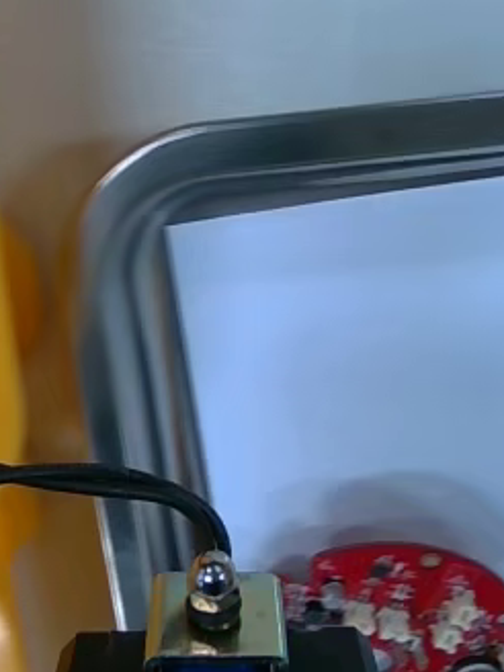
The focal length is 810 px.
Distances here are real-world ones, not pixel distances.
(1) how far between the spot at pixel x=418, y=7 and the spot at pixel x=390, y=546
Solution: 5.9 inches
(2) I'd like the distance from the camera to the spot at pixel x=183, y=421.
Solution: 9.0 inches
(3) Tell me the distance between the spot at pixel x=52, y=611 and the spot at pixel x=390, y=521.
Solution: 4.3 inches
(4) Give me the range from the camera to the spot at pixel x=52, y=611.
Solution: 10.0 inches
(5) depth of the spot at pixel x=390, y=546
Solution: 9.4 inches
